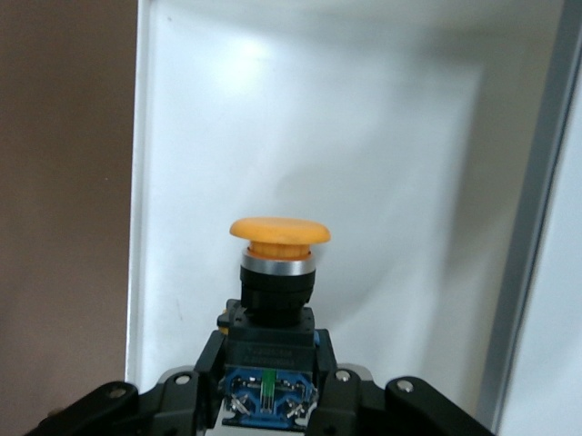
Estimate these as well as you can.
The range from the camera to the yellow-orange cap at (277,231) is 13.2cm.
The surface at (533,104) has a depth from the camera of 17.6cm.
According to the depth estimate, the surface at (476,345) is 19.9cm from the camera.
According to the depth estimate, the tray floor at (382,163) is 18.3cm from the camera.
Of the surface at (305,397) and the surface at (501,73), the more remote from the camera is the surface at (501,73).
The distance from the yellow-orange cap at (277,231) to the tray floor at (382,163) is 8.0cm.
